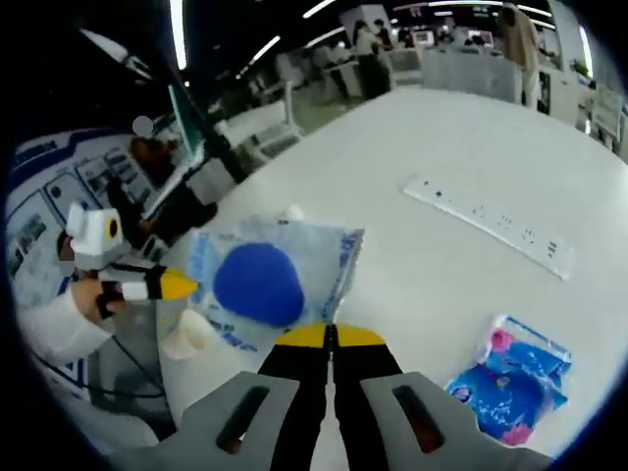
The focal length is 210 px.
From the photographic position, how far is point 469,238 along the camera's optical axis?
21.6cm

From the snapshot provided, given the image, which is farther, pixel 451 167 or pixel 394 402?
pixel 451 167

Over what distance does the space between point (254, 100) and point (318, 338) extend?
16.169 ft

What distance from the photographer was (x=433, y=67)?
0.61 metres

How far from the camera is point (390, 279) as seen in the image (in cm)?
23.0

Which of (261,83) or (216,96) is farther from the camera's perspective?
(261,83)

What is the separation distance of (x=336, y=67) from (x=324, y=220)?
4.27m

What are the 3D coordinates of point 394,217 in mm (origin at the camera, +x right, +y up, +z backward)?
(99, 18, -287)

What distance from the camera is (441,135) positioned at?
382 millimetres

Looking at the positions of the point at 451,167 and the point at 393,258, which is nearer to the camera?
the point at 393,258

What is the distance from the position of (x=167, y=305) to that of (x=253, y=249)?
0.38m

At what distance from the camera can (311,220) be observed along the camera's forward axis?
1.156ft

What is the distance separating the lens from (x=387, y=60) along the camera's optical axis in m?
1.75

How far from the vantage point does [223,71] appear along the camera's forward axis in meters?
2.98

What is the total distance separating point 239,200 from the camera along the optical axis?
52.6 centimetres

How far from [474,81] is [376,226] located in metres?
0.80

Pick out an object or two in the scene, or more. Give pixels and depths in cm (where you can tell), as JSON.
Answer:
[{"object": "white power strip", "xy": [491, 221], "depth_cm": 21.4}, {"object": "blue-pink packet", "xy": [510, 378]}]

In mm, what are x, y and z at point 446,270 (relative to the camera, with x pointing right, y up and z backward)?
(138, -46, -206)
